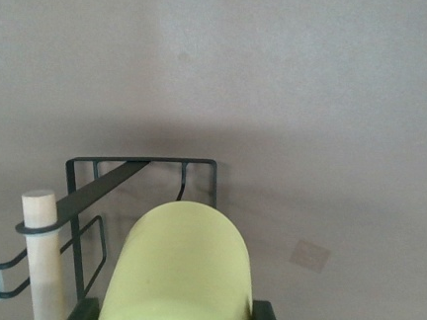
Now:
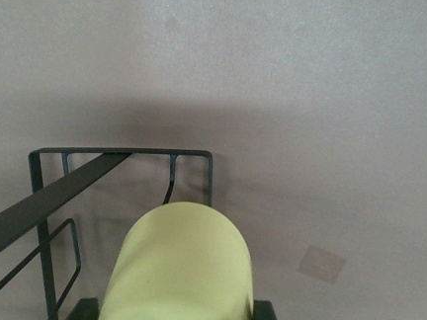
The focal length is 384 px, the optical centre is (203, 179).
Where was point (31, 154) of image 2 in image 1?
[67, 162]
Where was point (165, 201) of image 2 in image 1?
[177, 202]
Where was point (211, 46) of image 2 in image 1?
[215, 75]
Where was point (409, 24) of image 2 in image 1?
[376, 56]
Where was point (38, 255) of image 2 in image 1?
[70, 247]
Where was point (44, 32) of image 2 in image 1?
[81, 63]
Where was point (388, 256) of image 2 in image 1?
[366, 249]
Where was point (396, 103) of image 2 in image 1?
[368, 120]
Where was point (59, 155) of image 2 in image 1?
[90, 163]
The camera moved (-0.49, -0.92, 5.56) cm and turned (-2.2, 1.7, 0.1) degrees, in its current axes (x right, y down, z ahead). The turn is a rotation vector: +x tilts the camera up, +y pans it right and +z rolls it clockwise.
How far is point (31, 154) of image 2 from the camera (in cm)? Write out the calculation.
In image 1: (67, 162)
Lens distortion: small
With the camera's turn undone = (67, 162) rotated by (2.2, -1.7, -0.1) degrees = (54, 147)
Disparity in x = 54 - 31 = 23 px
Pixels from centre = 54 - 203 = -149 px
Depth = (focal length * move right - pixels from centre * move ahead) / disparity = (384 * (-0.49) - (-149) * 5.56) / 23 = (-188.16 - (-828.44)) / 23 = 640.28 / 23 = 27.8 cm
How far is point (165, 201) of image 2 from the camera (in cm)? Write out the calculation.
In image 1: (177, 202)
Lens distortion: small
With the camera's turn undone = (177, 202) rotated by (2.2, -1.7, -0.1) degrees = (166, 187)
Disparity in y = 187 - 201 = -14 px
Pixels from centre = 187 - 179 = 8 px
Depth = (focal length * move down - pixels from centre * move ahead) / disparity = (384 * (-0.92) - 8 * 5.56) / (-14) = (-353.28 - 44.48) / (-14) = -397.76 / (-14) = 28.4 cm
